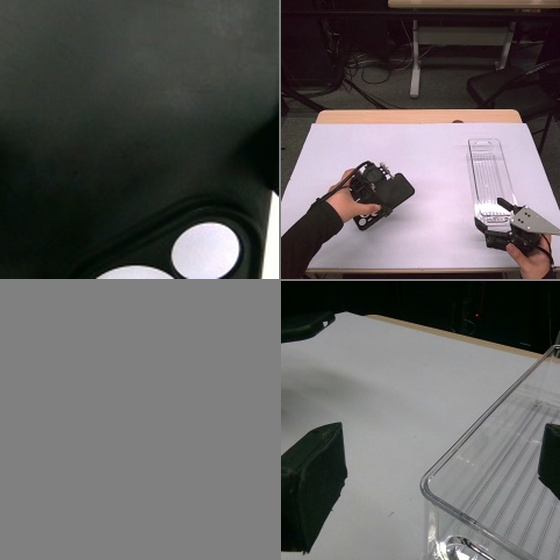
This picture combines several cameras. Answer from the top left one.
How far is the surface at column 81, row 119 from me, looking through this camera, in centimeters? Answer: Somewhere near 7.7 cm.
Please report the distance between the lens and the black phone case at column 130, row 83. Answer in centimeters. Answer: About 7.7 cm.
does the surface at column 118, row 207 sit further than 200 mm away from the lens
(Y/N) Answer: N
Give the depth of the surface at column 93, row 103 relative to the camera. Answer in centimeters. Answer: The depth is 7.7 cm.
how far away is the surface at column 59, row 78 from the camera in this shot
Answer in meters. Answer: Somewhere near 0.074 m.
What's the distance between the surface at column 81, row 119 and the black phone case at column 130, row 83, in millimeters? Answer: 13 mm
